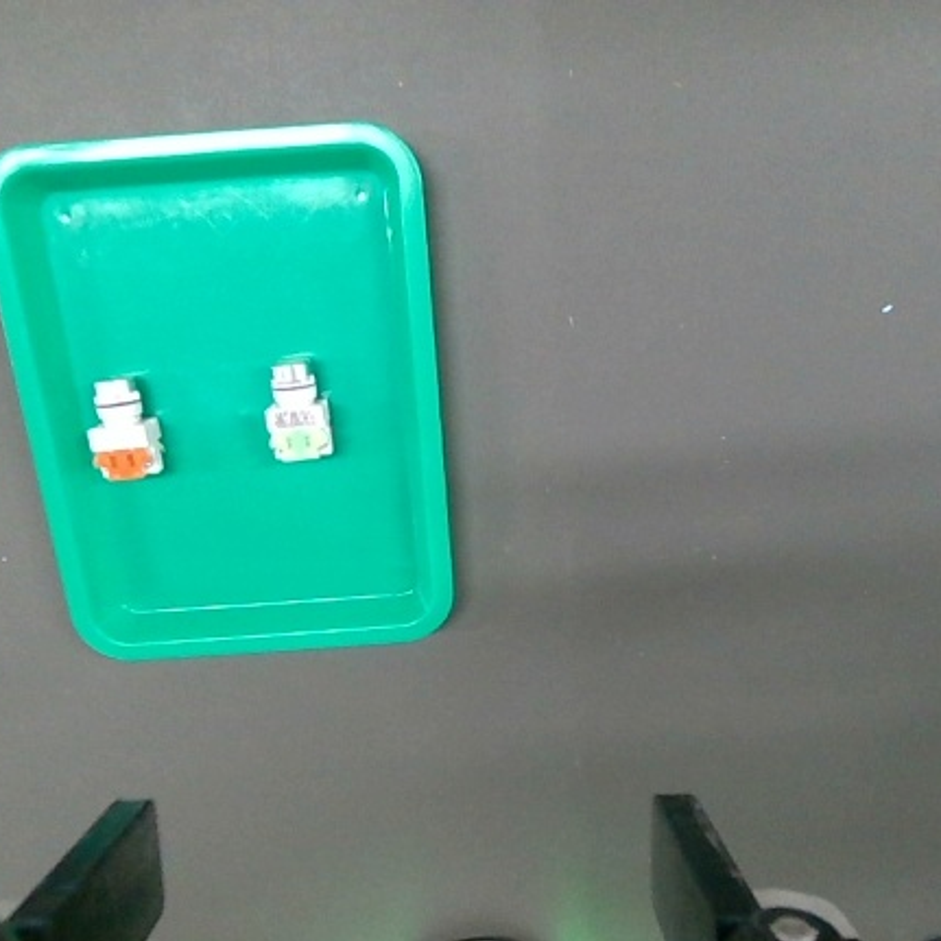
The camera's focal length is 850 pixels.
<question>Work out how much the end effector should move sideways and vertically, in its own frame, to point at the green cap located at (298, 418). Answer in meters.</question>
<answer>The gripper should go 0.096m left and 0.102m up.</answer>
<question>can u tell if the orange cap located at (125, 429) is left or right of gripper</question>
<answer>Left, judging by the image.</answer>
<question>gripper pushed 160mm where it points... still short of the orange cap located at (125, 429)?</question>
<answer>yes</answer>
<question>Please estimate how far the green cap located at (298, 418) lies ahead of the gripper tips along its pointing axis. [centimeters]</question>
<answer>38.7cm.</answer>
